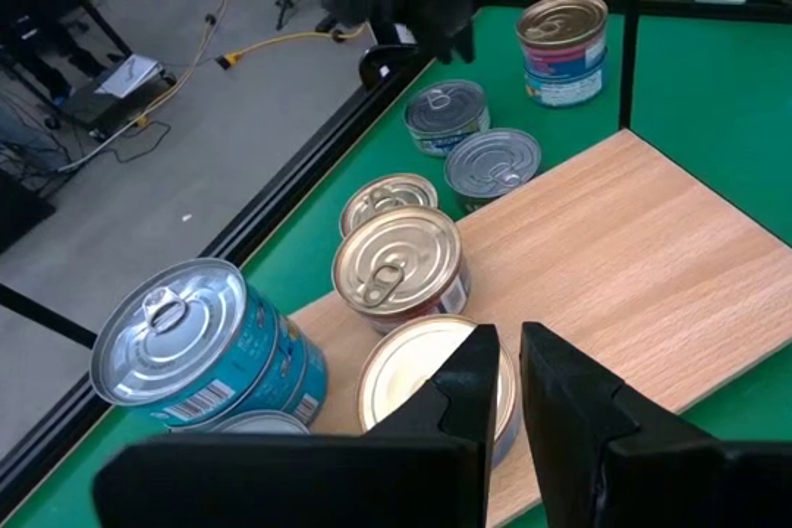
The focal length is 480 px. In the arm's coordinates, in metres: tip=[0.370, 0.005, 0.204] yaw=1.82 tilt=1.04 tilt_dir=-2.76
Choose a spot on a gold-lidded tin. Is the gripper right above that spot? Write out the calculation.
Gold-lidded tin: at (401, 267)
Going straight down, the gripper lands: below the picture
Offset right in the picture ≈ -0.072 m
Offset up in the picture ≈ 0.130 m
Picture right, in the arm's axes = (cos(yaw), sin(yaw)) = (cos(1.82), sin(1.82)) = (-0.247, 0.969)
Picture up, in the arm's axes = (-sin(yaw), cos(yaw)) = (-0.969, -0.247)
Move = offset right · picture right + offset up · picture up = -0.072 · (-0.247, 0.969) + 0.130 · (-0.969, -0.247) = (-0.108, -0.102) m
Target = tip + move = (0.370, 0.005) + (-0.108, -0.102) = (0.262, -0.097) m
Length of the move = √((-0.108)² + (-0.102)²) = 0.149 m
Lined up (within 0.02 m)? 0.149 ≥ 0.02, so no
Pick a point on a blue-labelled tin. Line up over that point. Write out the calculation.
Blue-labelled tin: at (197, 352)
Going straight down, the gripper lands: below the picture
Offset right in the picture ≈ -0.155 m
Offset up in the picture ≈ 0.057 m
Picture right, in the arm's axes = (cos(yaw), sin(yaw)) = (cos(1.82), sin(1.82)) = (-0.247, 0.969)
Picture up, in the arm's axes = (-sin(yaw), cos(yaw)) = (-0.969, -0.247)
Move = offset right · picture right + offset up · picture up = -0.155 · (-0.247, 0.969) + 0.057 · (-0.969, -0.247) = (-0.017, -0.164) m
Target = tip + move = (0.370, 0.005) + (-0.017, -0.164) = (0.353, -0.159) m
Length of the move = √((-0.017)² + (-0.164)²) = 0.165 m
Lined up to begin with (within 0.02 m)? 0.165 ≥ 0.02, so no
